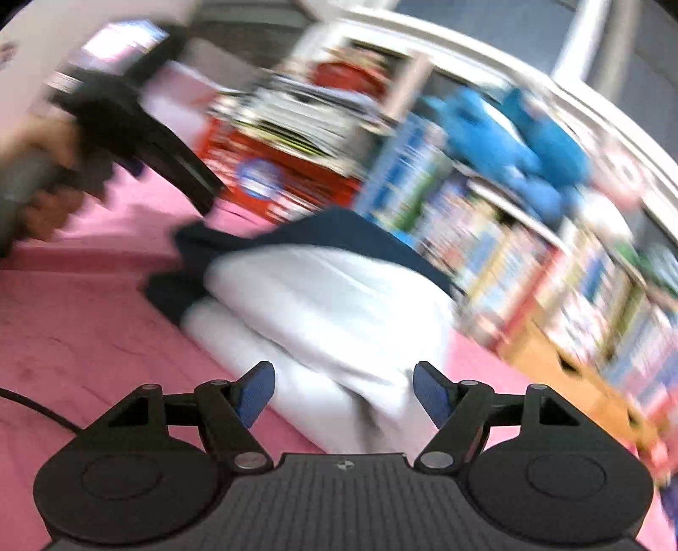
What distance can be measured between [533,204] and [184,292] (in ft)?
1.757

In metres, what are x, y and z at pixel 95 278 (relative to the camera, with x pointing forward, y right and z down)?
(0.187, -0.189, -0.012)

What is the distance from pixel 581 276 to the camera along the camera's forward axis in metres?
0.481

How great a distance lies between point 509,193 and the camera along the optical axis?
1.564 ft

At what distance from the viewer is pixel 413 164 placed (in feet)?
1.586

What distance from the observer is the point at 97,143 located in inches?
5.20

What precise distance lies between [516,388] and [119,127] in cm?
54.2

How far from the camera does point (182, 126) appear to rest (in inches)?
19.99

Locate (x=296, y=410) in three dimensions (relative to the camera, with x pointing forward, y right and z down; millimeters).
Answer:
(171, -28, 66)

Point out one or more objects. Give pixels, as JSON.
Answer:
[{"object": "dark navy garment", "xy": [339, 230]}]

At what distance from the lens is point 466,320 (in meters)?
0.525

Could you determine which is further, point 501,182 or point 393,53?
point 393,53

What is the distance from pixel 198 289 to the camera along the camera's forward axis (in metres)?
0.217

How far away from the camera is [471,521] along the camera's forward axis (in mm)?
39

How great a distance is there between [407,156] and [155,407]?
50.7cm

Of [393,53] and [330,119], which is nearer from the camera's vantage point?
[330,119]

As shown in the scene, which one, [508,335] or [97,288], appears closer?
[97,288]

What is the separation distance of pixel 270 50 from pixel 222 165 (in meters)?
0.334
